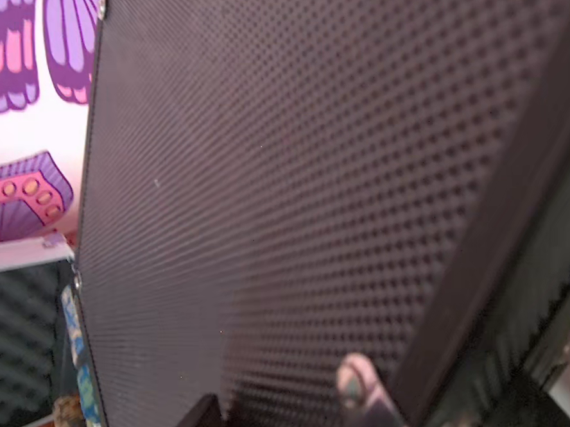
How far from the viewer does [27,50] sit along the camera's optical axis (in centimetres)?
39.1

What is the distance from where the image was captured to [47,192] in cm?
48.7

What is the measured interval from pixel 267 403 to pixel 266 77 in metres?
0.062

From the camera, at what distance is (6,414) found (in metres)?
0.529

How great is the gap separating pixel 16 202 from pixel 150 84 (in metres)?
0.393

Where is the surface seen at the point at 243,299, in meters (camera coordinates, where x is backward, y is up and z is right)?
(-0.102, -0.017, -0.008)

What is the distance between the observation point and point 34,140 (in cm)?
44.6

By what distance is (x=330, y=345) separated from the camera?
0.250ft

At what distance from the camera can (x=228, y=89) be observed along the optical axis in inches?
4.06

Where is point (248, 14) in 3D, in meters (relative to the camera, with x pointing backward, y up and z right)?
(-0.093, 0.040, -0.007)

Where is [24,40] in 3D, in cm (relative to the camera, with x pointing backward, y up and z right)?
(-38.5, 13.2, -20.2)

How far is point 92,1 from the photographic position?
37.6 cm

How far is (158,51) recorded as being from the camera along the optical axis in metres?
0.147

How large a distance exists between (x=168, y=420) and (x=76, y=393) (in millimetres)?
419

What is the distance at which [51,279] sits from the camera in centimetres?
46.6

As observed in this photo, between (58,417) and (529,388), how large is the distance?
53.0 cm

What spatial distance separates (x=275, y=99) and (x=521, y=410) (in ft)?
0.227
